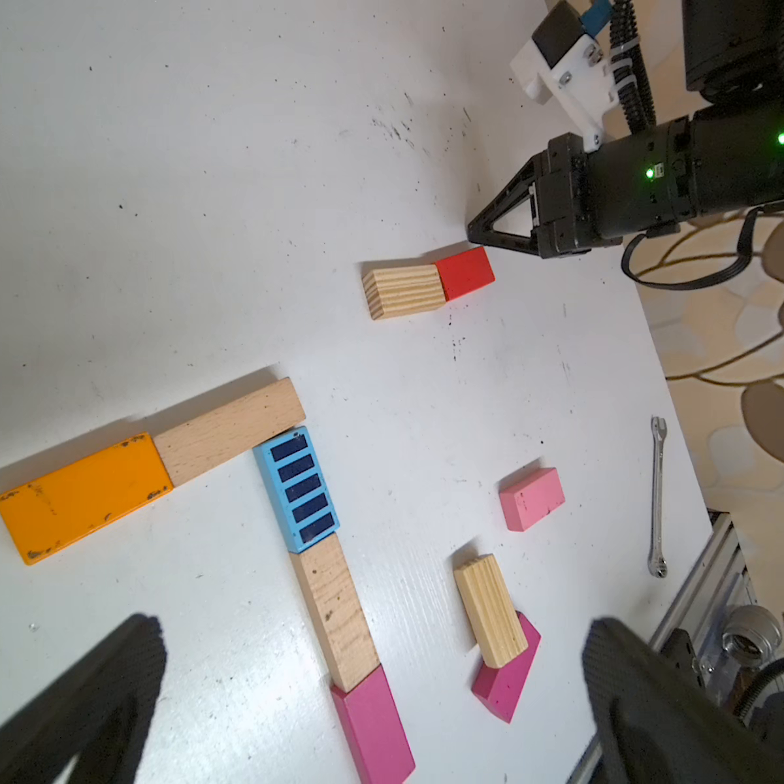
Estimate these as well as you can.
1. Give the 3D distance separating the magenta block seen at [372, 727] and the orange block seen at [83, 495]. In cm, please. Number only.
18.4
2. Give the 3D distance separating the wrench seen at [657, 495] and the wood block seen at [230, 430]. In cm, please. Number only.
46.5
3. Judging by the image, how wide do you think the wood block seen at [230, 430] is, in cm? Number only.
2.5
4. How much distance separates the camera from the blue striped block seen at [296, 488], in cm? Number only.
23.3
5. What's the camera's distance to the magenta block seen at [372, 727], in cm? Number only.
23.6
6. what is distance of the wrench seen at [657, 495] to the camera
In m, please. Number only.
0.475
